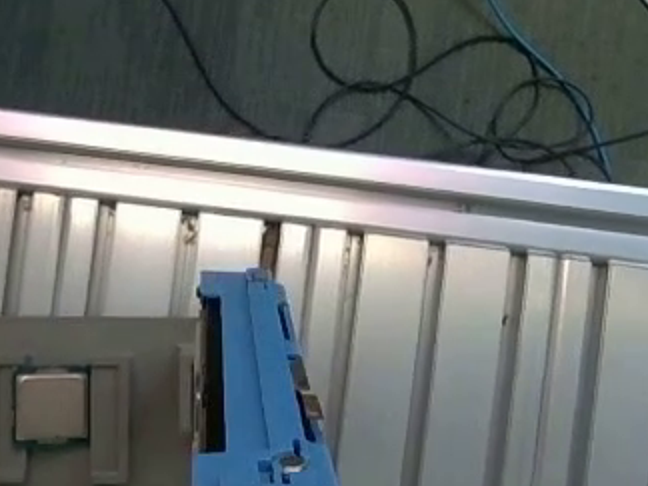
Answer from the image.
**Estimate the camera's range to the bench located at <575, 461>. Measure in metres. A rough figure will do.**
0.40 metres.

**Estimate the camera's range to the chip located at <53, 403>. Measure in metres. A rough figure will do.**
0.34 metres.

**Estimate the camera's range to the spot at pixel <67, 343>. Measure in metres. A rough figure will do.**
0.35 metres.

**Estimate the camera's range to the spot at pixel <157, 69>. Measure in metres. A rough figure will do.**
1.23 metres.

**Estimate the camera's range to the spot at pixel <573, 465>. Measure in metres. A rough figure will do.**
0.40 metres.

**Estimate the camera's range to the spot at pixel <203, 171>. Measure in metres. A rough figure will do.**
0.39 metres.

